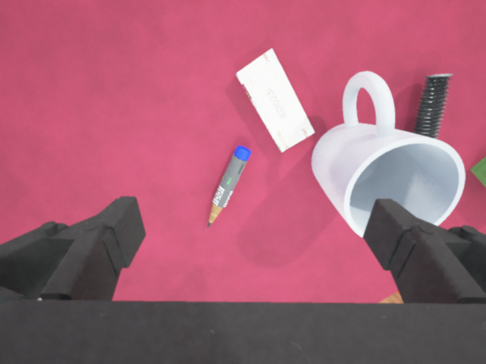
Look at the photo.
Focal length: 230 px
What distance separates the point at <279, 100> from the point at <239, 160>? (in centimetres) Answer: about 6 cm
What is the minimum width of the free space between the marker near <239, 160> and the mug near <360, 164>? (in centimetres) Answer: about 6 cm
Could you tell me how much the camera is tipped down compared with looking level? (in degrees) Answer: about 67°
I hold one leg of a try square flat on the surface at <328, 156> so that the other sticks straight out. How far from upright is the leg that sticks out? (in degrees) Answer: about 87°
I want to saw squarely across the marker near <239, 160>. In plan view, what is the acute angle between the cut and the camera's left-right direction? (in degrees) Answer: about 27°
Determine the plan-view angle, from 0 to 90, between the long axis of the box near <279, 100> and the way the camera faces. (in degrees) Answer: about 30°
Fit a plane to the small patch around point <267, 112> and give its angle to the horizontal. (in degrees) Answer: about 0°
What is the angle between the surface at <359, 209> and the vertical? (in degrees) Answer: about 2°
